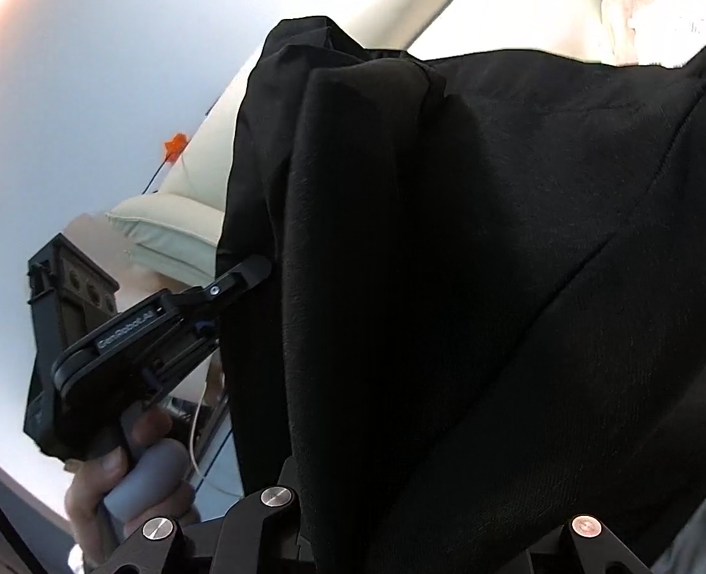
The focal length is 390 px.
Relative to the camera, is point (x=127, y=525) nearer than point (x=355, y=22)?
Yes.
Camera-to-point (x=191, y=76) range?
79.5 cm.
How much depth separates point (x=75, y=301) from point (x=412, y=12)?
47.0 cm.
Could you tell me how far apart point (x=75, y=301) and point (x=191, y=76) really are?
81.1 cm.
Depth comparison between point (x=366, y=27) and point (x=190, y=64): which is farther?
Point (x=190, y=64).
What is the distance between point (x=412, y=12) and point (x=366, y=27), measured point to point?
11.8 cm.
